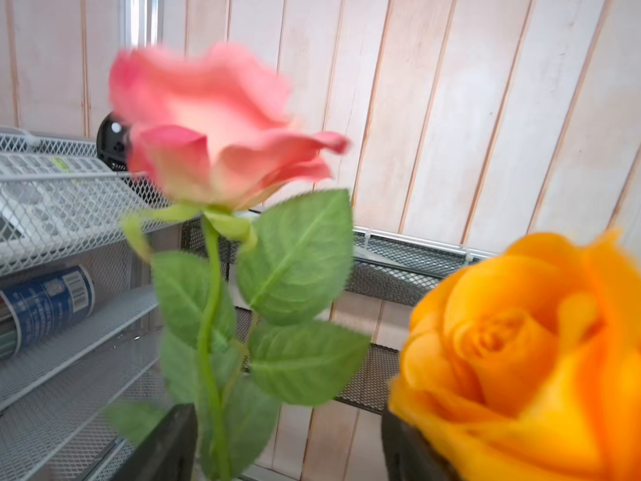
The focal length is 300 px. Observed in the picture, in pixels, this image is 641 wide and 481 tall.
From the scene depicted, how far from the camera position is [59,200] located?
178 mm

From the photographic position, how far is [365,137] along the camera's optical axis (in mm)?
366

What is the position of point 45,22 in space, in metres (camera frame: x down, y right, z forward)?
(-0.194, -0.261, 0.256)

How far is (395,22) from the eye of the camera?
0.339 metres

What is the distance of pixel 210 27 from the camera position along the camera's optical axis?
0.352 metres

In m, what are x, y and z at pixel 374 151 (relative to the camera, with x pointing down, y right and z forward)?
(-0.099, 0.062, 0.368)

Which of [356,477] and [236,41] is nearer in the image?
[236,41]

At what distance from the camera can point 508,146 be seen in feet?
1.163

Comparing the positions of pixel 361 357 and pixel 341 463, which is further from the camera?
pixel 341 463

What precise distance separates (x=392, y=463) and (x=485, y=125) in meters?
0.357

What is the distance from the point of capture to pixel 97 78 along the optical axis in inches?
12.36

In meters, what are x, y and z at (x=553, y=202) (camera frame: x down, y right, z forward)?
(-0.039, 0.256, 0.362)

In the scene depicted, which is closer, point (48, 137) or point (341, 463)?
point (48, 137)

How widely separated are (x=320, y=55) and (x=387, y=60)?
0.251ft

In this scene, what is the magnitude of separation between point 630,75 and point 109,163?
51.3 cm

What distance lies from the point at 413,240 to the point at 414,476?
0.985 ft

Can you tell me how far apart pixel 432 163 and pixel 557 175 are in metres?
0.129

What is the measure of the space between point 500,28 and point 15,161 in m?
0.445

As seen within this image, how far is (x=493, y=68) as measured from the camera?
0.341m

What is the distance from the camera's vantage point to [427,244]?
1.128ft

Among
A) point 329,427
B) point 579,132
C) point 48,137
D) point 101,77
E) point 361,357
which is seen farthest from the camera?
point 329,427

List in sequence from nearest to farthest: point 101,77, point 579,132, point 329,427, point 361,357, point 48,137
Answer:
point 361,357 < point 48,137 < point 101,77 < point 579,132 < point 329,427

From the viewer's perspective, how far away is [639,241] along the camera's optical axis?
0.362m
